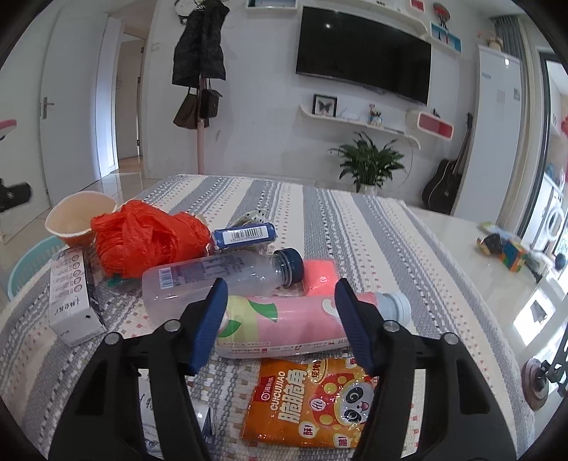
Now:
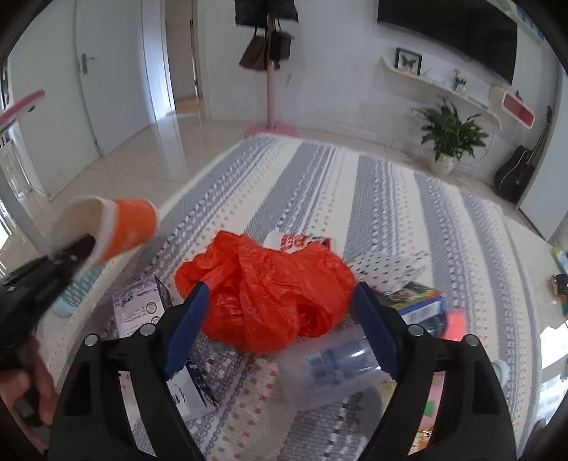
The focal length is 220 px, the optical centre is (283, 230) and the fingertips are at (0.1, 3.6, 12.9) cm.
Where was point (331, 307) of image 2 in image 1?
[181, 238]
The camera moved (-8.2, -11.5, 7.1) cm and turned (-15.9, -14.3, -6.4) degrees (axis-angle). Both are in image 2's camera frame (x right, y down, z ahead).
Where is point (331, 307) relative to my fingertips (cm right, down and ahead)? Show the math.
Same point in image 1: (181, 238)
Lens distortion: small
With the camera's turn undone = (181, 238) rotated by (15.9, 14.3, 6.4) degrees = (243, 169)
Parallax in y = 169 - 307 = -138 px
Pixels from centre = 169 - 230 = -61 px
Depth = (focal length · move down - pixels from centre · move ahead) / parallax = (220 · (-11.5) - (-61) · 7.1) / (-138) = (-2530 - (-433.1)) / (-138) = -2096.9 / (-138) = 15.2 cm
Right of the camera ≈ 3.6 cm
Down from the camera ≈ 5.7 cm
Offset = (right, down, depth) - fingertips = (3.6, 5.7, 15.2) - (0.1, 3.6, 12.9) = (3.5, 2.1, 2.3) cm
Between the fingers? no
